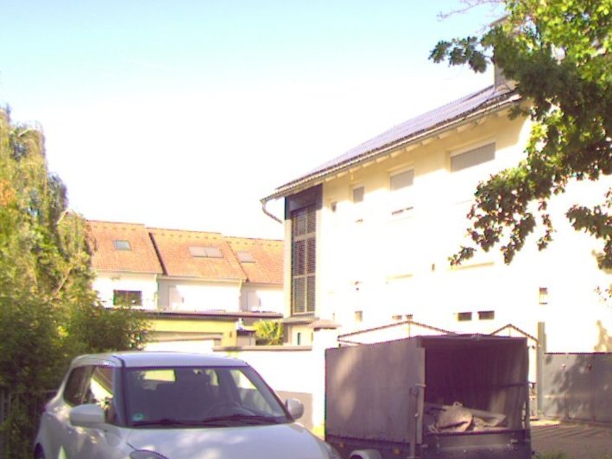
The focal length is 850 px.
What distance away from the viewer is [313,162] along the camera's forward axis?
82.8ft

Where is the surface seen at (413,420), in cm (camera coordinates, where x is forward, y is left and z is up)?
(699, -91, -154)

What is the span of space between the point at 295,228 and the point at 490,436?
2058 centimetres

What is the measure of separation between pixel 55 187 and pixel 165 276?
21690mm

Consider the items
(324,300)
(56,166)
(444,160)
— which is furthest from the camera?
(56,166)

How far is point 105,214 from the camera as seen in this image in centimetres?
5811

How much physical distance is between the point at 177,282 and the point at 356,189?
1292 inches

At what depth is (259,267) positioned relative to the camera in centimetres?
5922

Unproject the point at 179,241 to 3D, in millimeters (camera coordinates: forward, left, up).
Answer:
(58435, 8433, -860)

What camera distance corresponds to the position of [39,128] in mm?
35952

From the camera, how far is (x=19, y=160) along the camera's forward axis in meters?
31.2

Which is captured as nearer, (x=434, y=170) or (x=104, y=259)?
(x=434, y=170)

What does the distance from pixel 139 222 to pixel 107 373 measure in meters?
51.7

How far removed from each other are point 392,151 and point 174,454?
1745 centimetres

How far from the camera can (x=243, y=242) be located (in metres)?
62.6

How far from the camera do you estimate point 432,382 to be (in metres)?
8.93

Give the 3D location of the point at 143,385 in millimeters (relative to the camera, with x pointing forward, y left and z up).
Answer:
(8331, 1568, -1463)

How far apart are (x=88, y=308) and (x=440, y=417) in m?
9.10

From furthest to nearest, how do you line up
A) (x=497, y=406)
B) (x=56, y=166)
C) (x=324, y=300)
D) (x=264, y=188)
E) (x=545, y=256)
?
(x=56, y=166) → (x=264, y=188) → (x=324, y=300) → (x=545, y=256) → (x=497, y=406)

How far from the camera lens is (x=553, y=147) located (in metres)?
9.82

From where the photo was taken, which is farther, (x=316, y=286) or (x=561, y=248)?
(x=316, y=286)

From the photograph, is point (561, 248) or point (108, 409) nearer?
point (108, 409)

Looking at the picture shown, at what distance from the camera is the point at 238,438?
5.75m
